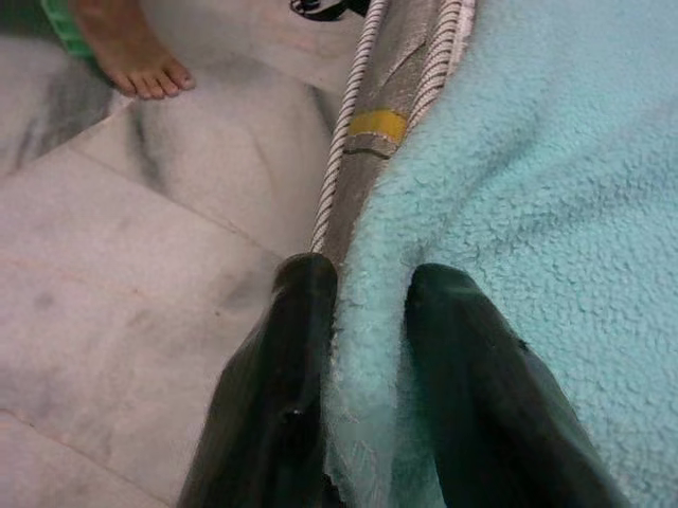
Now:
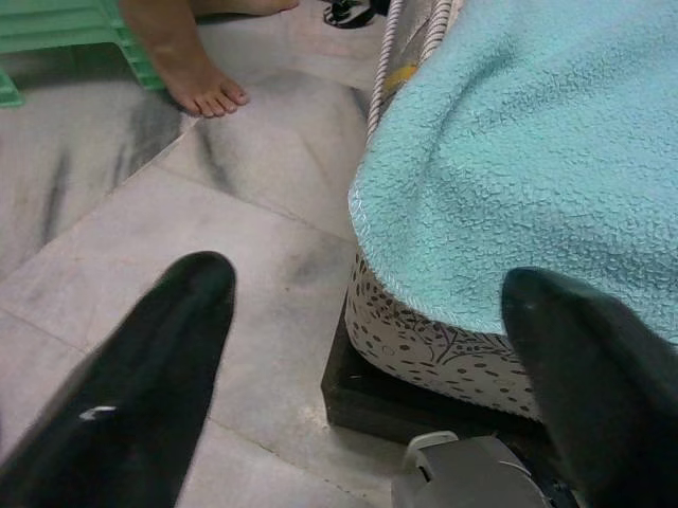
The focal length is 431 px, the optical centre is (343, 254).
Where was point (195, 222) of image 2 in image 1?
[115, 223]
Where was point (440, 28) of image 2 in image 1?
[441, 67]
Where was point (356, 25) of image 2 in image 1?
[325, 18]
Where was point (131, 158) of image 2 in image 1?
[43, 136]
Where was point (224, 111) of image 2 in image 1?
[163, 94]
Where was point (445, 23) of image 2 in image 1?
[447, 60]
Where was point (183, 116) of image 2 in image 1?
[114, 94]
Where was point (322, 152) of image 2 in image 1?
[273, 157]
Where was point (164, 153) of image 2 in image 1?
[86, 136]
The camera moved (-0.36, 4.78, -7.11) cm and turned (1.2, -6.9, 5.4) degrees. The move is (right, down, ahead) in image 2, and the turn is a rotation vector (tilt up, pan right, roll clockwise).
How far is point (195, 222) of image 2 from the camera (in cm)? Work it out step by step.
Match in image 1: (115, 223)
Lens distortion: small
With the camera's turn undone = (115, 223) rotated by (-1.2, 6.9, -5.4) degrees = (176, 252)
Parallax in y = 252 - 222 = 30 px
Pixels from centre = 252 - 254 = -2 px
Depth = (focal length × move down - pixels from centre × move ahead) / parallax = (431 × 4.78 - (-2) × (-7.11)) / 30 = (2060.18 - 14.22) / 30 = 2045.96 / 30 = 68.2 cm
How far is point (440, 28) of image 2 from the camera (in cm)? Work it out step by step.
Match in image 1: (441, 67)
Lens distortion: small
With the camera's turn undone = (441, 67) rotated by (-1.2, 6.9, -5.4) degrees = (478, 61)
Parallax in x = 478 - 440 = 38 px
Pixels from centre = 478 - 343 = 135 px
Depth = (focal length × move right - pixels from centre × move ahead) / parallax = (431 × (-0.36) - 135 × (-7.11)) / 38 = (-155.16 - (-959.85)) / 38 = 804.69 / 38 = 21.2 cm
